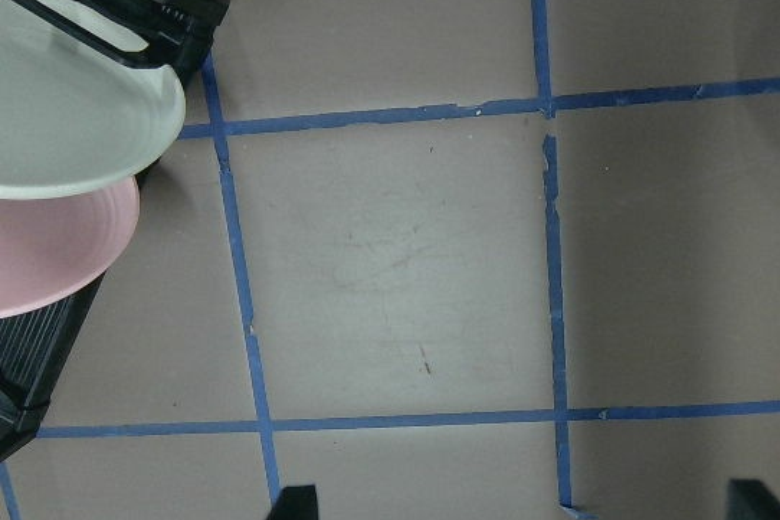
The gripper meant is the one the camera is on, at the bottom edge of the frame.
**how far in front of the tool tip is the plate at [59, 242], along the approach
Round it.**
28 cm.

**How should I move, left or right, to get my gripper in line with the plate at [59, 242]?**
Left.

